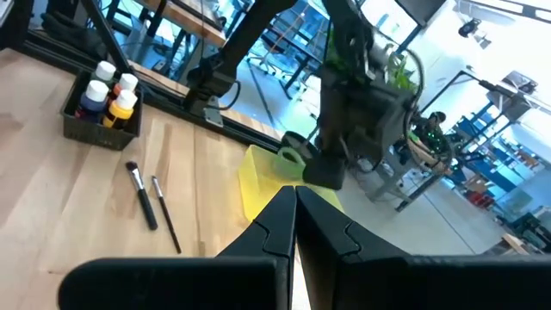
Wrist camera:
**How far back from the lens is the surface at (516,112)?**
3.97 m

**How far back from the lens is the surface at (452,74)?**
4.49 m

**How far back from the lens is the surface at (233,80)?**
0.66 m

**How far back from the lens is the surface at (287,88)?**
5.08 m

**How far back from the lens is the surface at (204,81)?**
0.65 m

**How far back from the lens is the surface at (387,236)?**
3.10 m

